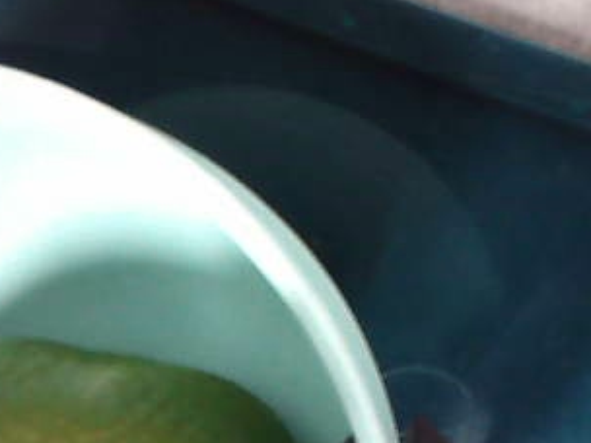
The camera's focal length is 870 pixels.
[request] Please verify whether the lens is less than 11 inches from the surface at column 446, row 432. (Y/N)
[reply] Y
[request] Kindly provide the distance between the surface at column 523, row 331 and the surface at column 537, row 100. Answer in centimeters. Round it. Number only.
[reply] 4
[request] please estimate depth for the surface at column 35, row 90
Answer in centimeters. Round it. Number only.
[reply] 10
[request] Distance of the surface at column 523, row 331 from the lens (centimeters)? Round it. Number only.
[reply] 14
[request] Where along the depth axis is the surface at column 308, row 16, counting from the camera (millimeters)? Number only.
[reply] 143
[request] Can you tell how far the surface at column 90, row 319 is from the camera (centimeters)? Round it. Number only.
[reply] 14
